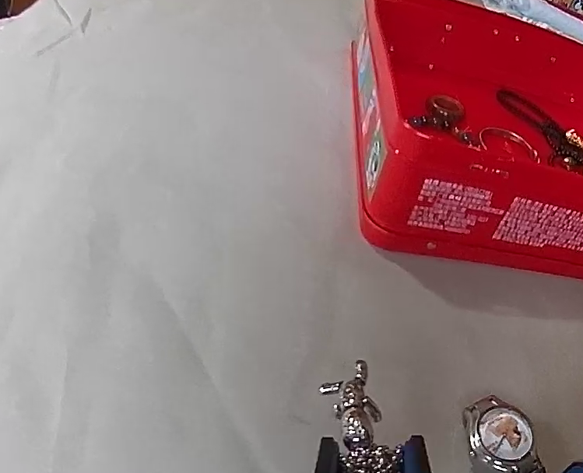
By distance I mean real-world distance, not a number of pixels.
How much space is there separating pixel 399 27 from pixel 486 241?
22.8 centimetres

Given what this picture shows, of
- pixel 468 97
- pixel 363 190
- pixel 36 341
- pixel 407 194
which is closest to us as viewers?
pixel 36 341

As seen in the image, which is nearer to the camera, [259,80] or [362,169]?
[362,169]

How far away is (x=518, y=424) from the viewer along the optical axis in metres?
0.164

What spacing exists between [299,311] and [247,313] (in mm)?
22

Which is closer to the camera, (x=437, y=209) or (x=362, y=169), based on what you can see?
(x=437, y=209)

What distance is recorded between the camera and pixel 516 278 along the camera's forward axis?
230 millimetres

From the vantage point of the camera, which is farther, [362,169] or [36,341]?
[362,169]

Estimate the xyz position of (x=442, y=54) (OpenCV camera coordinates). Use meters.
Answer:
(0.122, -0.162, 0.376)

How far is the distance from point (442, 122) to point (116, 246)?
226 millimetres

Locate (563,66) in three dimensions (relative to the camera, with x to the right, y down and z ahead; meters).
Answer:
(0.237, -0.168, 0.366)

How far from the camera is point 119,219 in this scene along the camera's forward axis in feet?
0.742

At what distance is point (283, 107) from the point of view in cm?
30.5

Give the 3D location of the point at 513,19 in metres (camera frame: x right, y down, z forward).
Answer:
(0.175, -0.193, 0.344)

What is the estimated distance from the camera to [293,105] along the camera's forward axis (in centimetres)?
30.9

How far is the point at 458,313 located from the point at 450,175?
65 millimetres

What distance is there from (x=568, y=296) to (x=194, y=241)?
0.197m

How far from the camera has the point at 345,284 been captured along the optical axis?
0.213m

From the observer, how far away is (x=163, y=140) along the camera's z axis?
0.889 ft

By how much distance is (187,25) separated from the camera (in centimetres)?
38.6

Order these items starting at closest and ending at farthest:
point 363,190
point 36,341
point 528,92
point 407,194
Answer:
point 36,341 < point 407,194 < point 363,190 < point 528,92

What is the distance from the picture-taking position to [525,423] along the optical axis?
164 mm

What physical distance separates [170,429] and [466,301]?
145mm
